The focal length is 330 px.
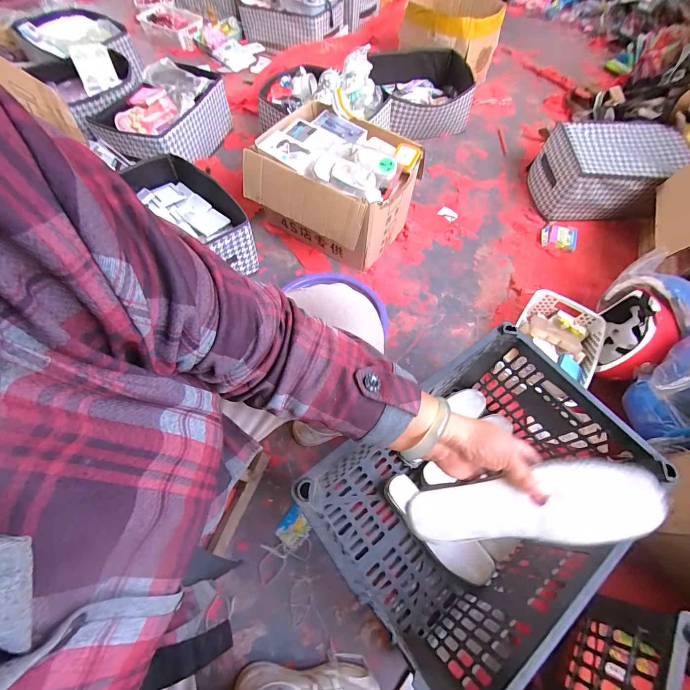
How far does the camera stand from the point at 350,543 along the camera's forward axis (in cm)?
67.4

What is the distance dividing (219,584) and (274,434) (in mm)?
301

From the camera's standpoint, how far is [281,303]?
1.004ft

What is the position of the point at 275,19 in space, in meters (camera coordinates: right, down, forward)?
(-0.388, -1.818, 1.854)

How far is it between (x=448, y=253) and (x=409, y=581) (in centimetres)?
90.8

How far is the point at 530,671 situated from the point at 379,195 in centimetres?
90.5

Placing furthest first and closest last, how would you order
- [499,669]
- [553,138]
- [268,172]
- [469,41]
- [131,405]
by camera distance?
1. [469,41]
2. [553,138]
3. [268,172]
4. [499,669]
5. [131,405]

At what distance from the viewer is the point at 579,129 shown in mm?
1079

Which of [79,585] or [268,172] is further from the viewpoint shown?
[268,172]

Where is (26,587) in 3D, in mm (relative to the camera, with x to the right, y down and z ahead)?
(-121, 92, 126)

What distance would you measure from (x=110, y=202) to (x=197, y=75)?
159.1cm

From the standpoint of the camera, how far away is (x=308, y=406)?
1.033ft

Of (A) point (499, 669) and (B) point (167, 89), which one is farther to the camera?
(B) point (167, 89)

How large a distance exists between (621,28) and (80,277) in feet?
9.341

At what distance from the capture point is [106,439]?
17.6cm

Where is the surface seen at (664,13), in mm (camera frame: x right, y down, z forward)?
(1656, -1719, 1717)

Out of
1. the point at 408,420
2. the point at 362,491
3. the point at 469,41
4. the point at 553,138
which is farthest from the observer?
the point at 469,41

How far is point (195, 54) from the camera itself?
6.245 feet

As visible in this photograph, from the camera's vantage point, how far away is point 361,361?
1.088 ft

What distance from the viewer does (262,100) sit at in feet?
4.028

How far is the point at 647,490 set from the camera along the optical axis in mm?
314

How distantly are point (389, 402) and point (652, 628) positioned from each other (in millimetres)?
536
